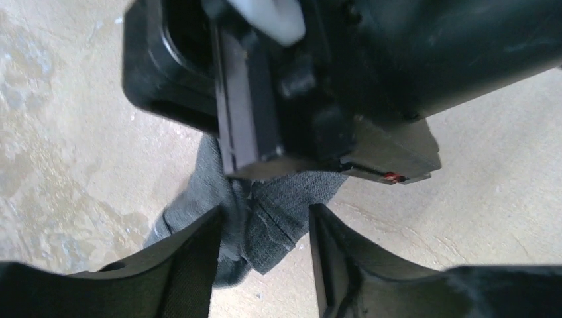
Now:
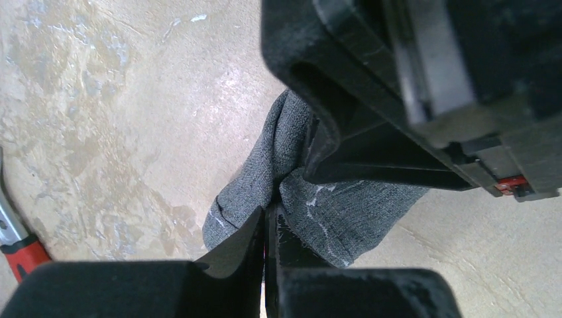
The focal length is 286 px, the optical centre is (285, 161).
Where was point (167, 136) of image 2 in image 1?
[106, 143]
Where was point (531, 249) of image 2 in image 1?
[460, 208]
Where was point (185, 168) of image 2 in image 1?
[131, 174]
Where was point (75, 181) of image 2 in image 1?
[10, 203]
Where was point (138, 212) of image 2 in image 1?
[87, 225]
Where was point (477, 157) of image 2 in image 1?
moved
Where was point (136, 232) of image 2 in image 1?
[87, 247]
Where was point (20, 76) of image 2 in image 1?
out of view
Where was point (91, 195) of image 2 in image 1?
[31, 215]
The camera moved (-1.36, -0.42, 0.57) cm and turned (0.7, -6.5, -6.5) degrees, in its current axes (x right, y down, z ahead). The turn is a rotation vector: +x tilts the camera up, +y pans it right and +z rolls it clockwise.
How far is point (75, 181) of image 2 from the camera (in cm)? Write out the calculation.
In image 1: (10, 203)
Lens distortion: small
Without the rotation = (10, 203) rotated by (-0.7, 6.5, 6.5) degrees = (63, 176)
Parallax in x = 63 − 75 = -12 px
Pixels from centre = 63 − 285 = -222 px
Depth = (focal length × move right − pixels from centre × move ahead) ÷ parallax = (286 × (-1.36) − (-222) × 0.57) ÷ (-12) = (-388.96 − (-126.54)) ÷ (-12) = -262.42 ÷ (-12) = 21.9 cm
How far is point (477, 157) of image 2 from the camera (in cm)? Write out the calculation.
In image 1: it moved, so can't triangulate
Depth ≈ 7.2 cm
